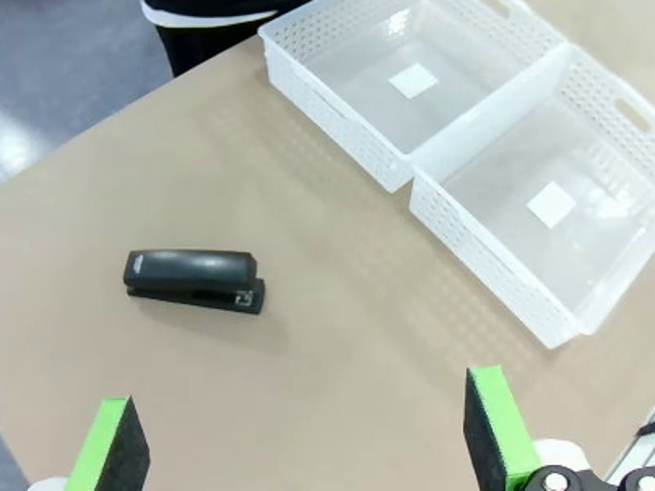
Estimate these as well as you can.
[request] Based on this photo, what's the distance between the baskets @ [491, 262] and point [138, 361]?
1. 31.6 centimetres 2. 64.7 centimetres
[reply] 1
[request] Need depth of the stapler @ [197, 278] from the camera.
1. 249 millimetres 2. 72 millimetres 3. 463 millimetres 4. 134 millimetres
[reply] 3
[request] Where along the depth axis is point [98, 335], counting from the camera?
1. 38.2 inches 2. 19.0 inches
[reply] 2
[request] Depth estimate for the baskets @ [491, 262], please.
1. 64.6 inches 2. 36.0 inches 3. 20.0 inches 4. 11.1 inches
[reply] 3
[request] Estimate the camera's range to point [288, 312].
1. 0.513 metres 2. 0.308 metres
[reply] 1
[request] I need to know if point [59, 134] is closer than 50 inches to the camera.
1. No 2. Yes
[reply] 1
